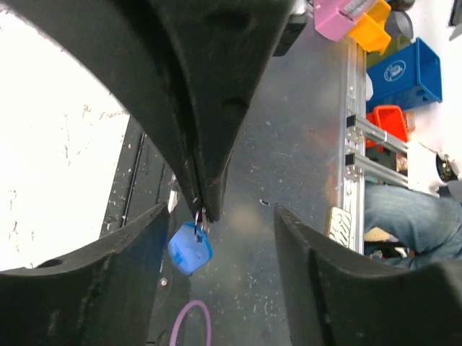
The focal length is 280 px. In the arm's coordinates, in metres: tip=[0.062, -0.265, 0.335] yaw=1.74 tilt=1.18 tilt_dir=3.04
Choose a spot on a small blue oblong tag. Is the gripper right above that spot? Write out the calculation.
Small blue oblong tag: pixel (190, 251)
Spot straight below the gripper: (112, 230)
Offset right in the picture ≈ -0.018 m, ignoring height (the point only appears right of the landing spot because of the viewpoint)
Offset up in the picture ≈ -0.019 m
Picture right, in the arm's axes = (cos(yaw), sin(yaw)) = (cos(1.74), sin(1.74)) = (-0.168, 0.986)
Picture up, in the arm's axes = (-sin(yaw), cos(yaw)) = (-0.986, -0.168)
Move = offset right · picture right + offset up · picture up = -0.018 · (-0.168, 0.986) + (-0.019) · (-0.986, -0.168) = (0.022, -0.015) m
Goal = tip + move = (0.062, -0.265) + (0.022, -0.015) = (0.084, -0.280) m
Length of the move = √(0.022² + (-0.015)²) = 0.027 m
Lined up (within 0.02 m)? 0.027 ≥ 0.02, so no
